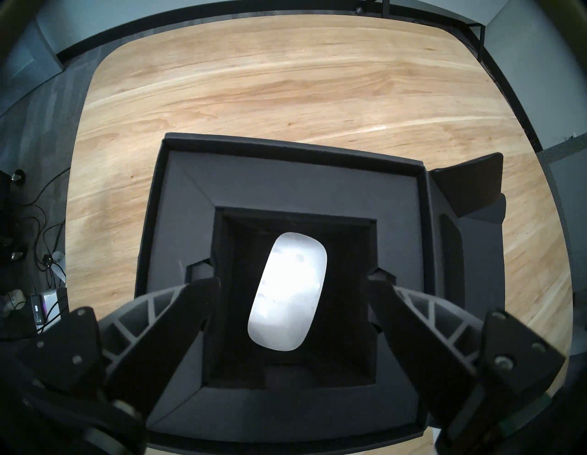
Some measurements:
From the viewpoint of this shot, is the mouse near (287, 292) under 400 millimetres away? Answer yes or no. Yes
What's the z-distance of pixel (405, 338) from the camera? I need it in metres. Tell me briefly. The depth of pixel (405, 338) is 0.075 metres.
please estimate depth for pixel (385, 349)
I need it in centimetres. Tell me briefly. From the lens, pixel (385, 349) is about 15.3 centimetres away.
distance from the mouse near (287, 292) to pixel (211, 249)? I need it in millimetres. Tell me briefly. The mouse near (287, 292) and pixel (211, 249) sit about 84 millimetres from each other.
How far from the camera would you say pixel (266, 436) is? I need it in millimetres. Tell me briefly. From where the picture was taken, pixel (266, 436) is about 128 millimetres away.
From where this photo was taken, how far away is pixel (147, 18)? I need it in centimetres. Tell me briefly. From the viewpoint of this photo, pixel (147, 18) is 111.3 centimetres away.
